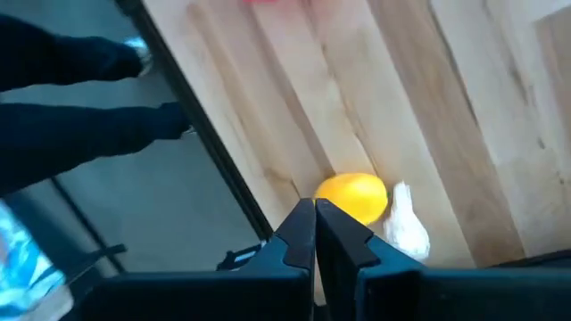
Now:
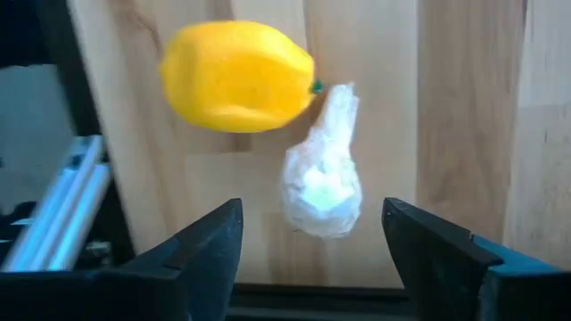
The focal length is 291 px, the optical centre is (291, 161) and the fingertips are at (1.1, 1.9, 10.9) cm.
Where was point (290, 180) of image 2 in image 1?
[391, 240]
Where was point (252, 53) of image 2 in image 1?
[360, 197]
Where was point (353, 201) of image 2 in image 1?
[424, 240]
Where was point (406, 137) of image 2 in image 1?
[440, 195]
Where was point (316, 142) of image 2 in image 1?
[396, 217]
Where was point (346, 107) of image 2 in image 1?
[404, 193]
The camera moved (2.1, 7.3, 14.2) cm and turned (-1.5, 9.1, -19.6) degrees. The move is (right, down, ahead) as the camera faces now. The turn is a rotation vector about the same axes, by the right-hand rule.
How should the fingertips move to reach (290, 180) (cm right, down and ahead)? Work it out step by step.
Match in image 1: (391, 240)
Lens distortion: small
With the camera's turn undone = (391, 240) rotated by (1.5, -9.1, 19.6) degrees = (313, 250)
Parallax in y = 250 - 180 = 70 px
Pixels from centre = 250 - 161 = 89 px
Depth = (focal length * move down - pixels from centre * move ahead) / parallax = (291 * 7.3 - 89 * 14.2) / 70 = (2124.3 - 1263.8) / 70 = 860.5 / 70 = 12.3 cm
Right of the camera = (x - centre x) * depth / focal length = (290 - 291) * 12.3 / 291 = 0.0 cm
Down from the camera = (y - centre y) * depth / focal length = (180 - 161) * 12.3 / 291 = 0.8 cm
Offset = (right, down, depth) - fingertips = (0.0, 0.8, 12.3) - (1.1, 1.9, 10.9) = (-1.1, -1.1, 1.4) cm
Between the fingers? no
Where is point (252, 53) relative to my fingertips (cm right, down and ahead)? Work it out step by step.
Match in image 1: (360, 197)
Lens distortion: small
With the camera's turn undone = (360, 197) rotated by (1.5, -9.1, 19.6) degrees = (299, 202)
Parallax in y = 202 - 53 = 149 px
Pixels from centre = 202 - 161 = 41 px
Depth = (focal length * move down - pixels from centre * move ahead) / parallax = (291 * 7.3 - 41 * 14.2) / 149 = (2124.3 - 582.2) / 149 = 1542.1 / 149 = 10.3 cm
Right of the camera = (x - centre x) * depth / focal length = (252 - 291) * 10.3 / 291 = -1.4 cm
Down from the camera = (y - centre y) * depth / focal length = (53 - 161) * 10.3 / 291 = -3.8 cm
Offset = (right, down, depth) - fingertips = (-1.4, -3.8, 10.3) - (1.1, 1.9, 10.9) = (-2.5, -5.7, -0.6) cm
Between the fingers? no
